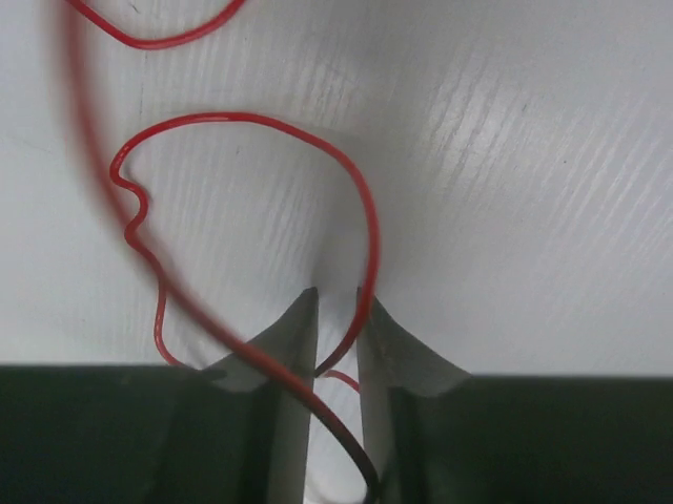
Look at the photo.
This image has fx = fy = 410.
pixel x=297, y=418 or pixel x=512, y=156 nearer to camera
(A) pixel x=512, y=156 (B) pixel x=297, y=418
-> (B)
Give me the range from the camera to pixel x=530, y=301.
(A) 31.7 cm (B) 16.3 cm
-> (B)
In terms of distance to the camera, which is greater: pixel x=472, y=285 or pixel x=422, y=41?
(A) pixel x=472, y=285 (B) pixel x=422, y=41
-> (A)
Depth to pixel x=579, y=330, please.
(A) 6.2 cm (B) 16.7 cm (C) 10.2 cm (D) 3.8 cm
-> (B)
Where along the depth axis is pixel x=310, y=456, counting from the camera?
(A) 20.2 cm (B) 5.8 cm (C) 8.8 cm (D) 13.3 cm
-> (A)
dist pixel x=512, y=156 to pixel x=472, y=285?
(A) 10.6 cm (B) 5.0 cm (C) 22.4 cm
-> (B)
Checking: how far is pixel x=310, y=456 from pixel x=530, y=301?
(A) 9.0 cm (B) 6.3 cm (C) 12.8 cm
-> (C)
